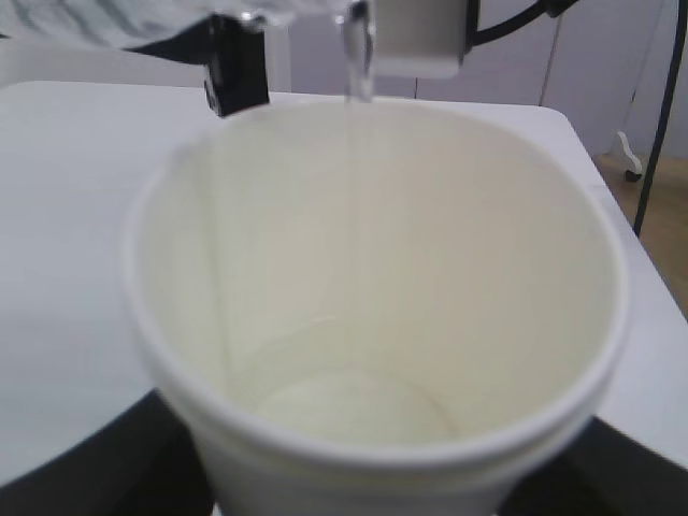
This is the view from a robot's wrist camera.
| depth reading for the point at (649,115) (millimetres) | 1927 |
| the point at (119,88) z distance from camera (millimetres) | 667 |
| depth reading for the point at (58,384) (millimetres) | 281 |
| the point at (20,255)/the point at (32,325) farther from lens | point at (20,255) |
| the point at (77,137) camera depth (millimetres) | 545 |
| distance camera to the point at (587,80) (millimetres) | 1852 |
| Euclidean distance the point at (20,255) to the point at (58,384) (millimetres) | 137 |
